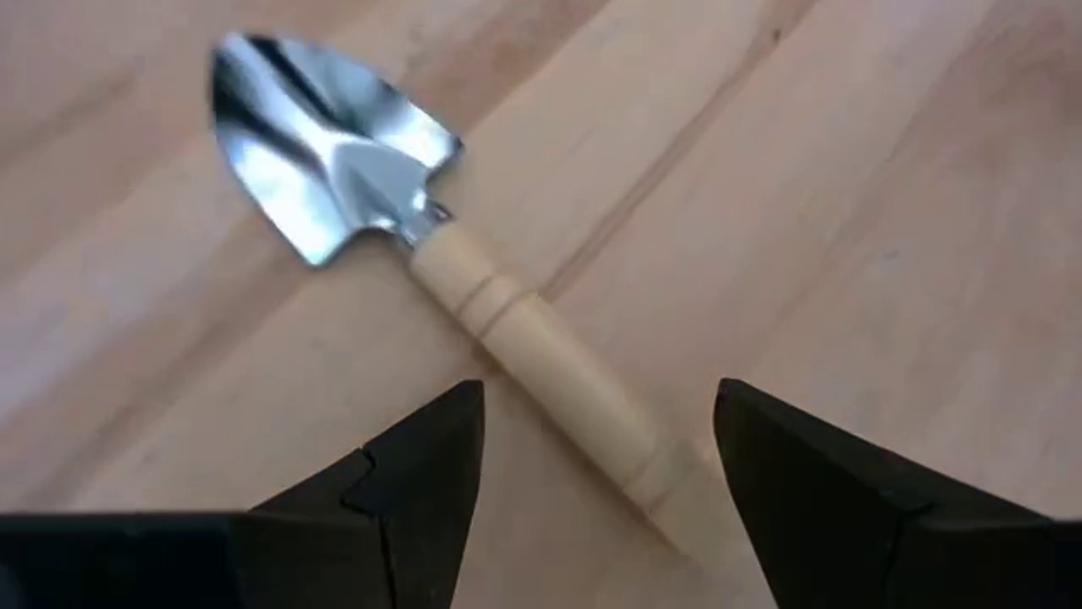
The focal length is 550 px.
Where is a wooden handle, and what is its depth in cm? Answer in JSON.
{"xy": [655, 467], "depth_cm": 11.2}
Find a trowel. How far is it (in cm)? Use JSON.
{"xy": [335, 149], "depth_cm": 13.0}
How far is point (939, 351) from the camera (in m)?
0.144
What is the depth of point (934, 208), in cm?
15.7
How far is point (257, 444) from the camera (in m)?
0.115
